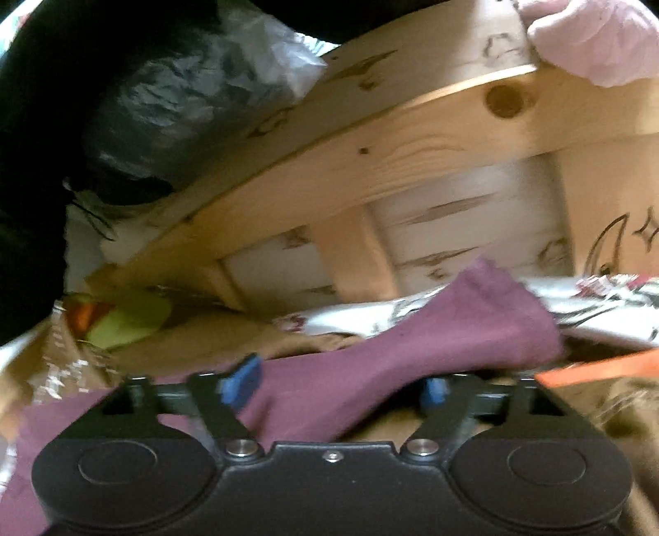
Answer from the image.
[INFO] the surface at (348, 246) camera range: 26.0 cm
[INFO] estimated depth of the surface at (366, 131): 19.8 cm
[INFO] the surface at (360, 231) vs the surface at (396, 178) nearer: the surface at (396, 178)
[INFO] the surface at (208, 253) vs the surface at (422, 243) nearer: the surface at (422, 243)
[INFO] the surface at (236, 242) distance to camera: 27.7 cm
